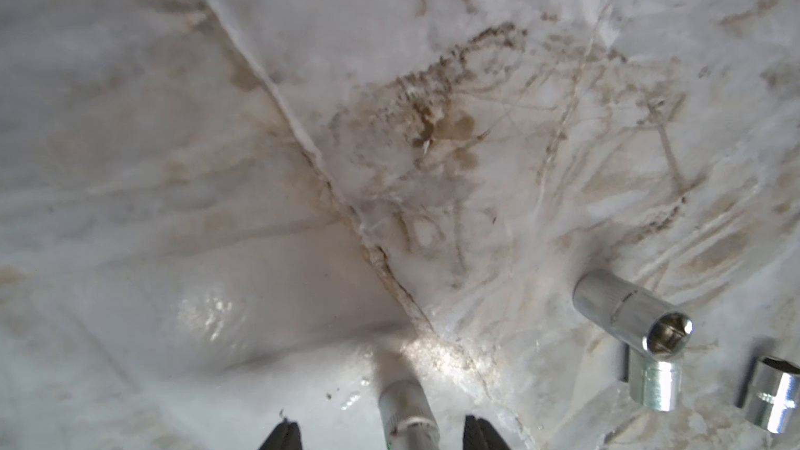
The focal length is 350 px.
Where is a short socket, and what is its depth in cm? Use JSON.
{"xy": [775, 384], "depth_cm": 13.7}
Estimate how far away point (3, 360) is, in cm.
9.9
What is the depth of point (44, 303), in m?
0.097
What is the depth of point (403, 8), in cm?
9.3
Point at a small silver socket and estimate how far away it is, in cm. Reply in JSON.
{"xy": [653, 377], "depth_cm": 12.2}
